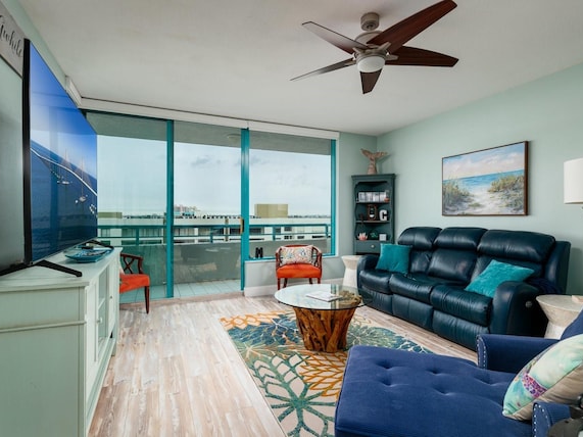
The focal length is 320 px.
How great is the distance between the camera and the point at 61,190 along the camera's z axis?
1.87 metres

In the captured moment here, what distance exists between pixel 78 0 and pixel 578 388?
3.19m

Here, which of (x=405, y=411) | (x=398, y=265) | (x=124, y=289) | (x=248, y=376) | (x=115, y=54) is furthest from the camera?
(x=398, y=265)

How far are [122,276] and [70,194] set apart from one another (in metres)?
1.71

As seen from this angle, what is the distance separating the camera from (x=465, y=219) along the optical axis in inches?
157

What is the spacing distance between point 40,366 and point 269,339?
1910 millimetres

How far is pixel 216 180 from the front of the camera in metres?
4.72

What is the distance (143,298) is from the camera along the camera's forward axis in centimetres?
424

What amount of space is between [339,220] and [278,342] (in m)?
2.82

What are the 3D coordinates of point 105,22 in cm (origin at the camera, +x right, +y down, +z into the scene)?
(-134, -141, 231)

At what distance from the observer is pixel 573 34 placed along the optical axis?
241cm

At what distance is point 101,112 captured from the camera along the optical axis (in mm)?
4003

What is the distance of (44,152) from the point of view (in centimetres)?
161

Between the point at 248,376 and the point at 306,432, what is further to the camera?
the point at 248,376

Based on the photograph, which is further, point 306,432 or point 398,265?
point 398,265

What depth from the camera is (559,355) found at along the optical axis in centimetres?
109

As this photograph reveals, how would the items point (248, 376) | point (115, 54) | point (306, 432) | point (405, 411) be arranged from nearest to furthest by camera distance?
point (405, 411) < point (306, 432) < point (248, 376) < point (115, 54)

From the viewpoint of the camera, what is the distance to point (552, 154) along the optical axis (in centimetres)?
311

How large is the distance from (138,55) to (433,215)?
3967mm

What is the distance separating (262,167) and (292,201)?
741 mm

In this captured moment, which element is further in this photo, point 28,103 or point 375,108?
point 375,108

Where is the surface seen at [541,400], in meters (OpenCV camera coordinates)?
(0.85, 0.62, 1.07)

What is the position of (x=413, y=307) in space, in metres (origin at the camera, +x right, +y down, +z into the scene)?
(1.28, 0.94, 3.34)
